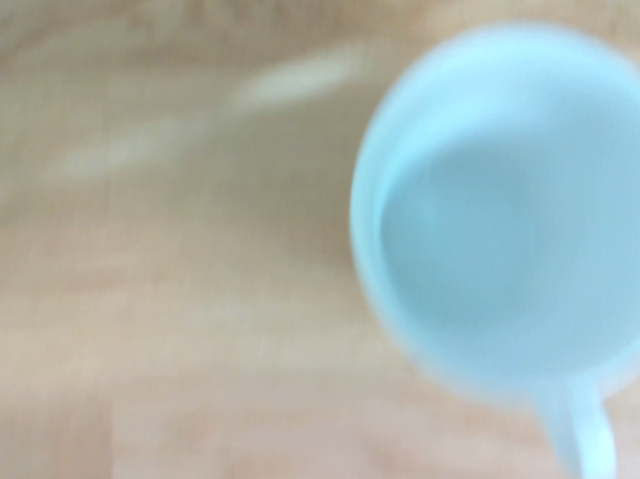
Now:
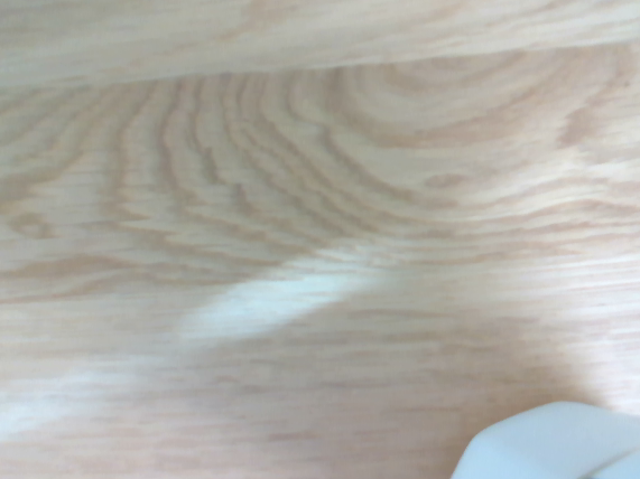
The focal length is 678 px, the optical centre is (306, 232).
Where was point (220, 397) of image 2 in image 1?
[262, 143]
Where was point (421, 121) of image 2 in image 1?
out of view
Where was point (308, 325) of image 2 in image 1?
[323, 96]
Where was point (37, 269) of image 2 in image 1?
[144, 52]
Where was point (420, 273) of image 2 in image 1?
[401, 62]
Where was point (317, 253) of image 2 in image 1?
[331, 47]
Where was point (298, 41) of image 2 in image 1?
out of view
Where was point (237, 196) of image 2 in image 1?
[278, 7]
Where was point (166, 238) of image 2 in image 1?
[229, 34]
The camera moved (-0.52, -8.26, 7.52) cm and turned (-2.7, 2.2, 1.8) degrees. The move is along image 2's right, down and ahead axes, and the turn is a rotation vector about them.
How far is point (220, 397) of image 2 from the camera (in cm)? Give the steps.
Same point in image 1: (262, 143)
Lens distortion: small
Without the rotation = (262, 143) rotated by (2.7, -2.2, -1.8) degrees = (232, 112)
Shift in y = 112 - 397 = -285 px
Pixels from centre = 112 - 232 = -120 px
Depth = (focal length × move down - pixels from centre × move ahead) / shift = (678 × (-8.26) - (-120) × 7.52) / (-285) = (-5600.28 - (-902.4)) / (-285) = -4697.88 / (-285) = 16.5 cm
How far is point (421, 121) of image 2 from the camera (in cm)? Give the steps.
Same point in image 1: out of view, so can't triangulate
Depth ≈ 16.4 cm
